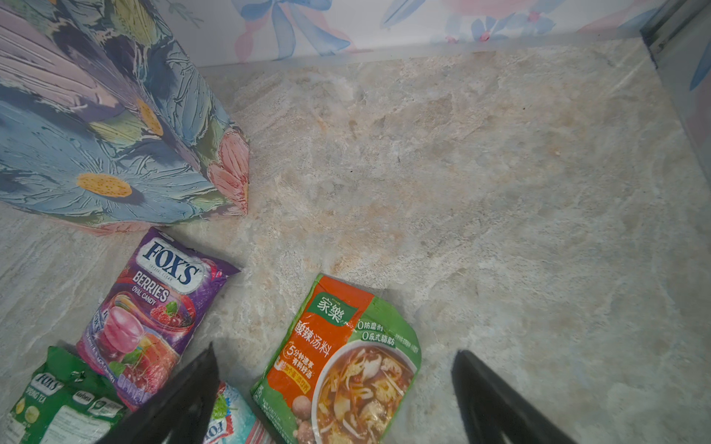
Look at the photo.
If I drag the purple pack straight toward the orange-green packet near (329, 390), which way does it move in the image, right or left? Answer: right
After spinning the image half a turn, is the purple pack on the left-hand side? Answer: no
